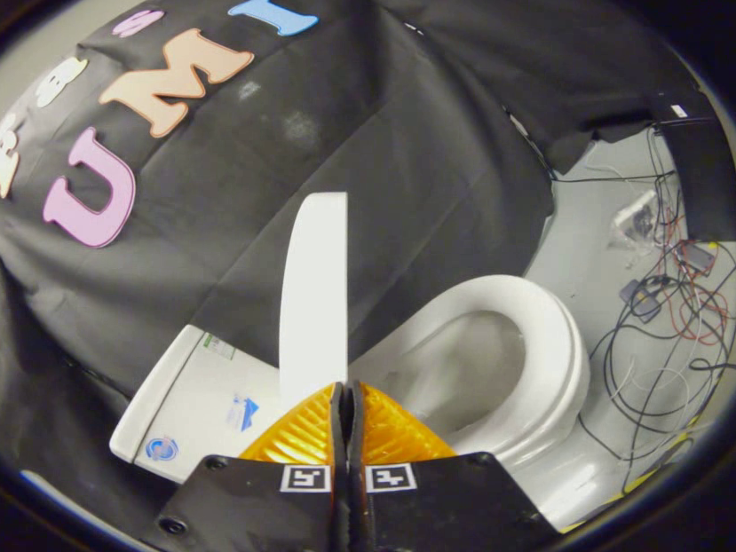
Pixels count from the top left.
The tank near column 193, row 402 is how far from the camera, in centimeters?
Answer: 32.3 cm
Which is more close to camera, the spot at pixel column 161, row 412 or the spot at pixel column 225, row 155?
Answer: the spot at pixel column 161, row 412
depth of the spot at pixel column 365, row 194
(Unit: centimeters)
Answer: 67.8 cm
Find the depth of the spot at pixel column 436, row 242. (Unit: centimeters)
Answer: 75.6 cm
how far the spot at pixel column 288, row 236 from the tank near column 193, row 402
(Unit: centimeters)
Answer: 45.2 cm
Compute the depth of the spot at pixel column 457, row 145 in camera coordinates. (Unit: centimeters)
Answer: 72.7 cm
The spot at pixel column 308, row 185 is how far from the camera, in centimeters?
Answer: 63.5 cm
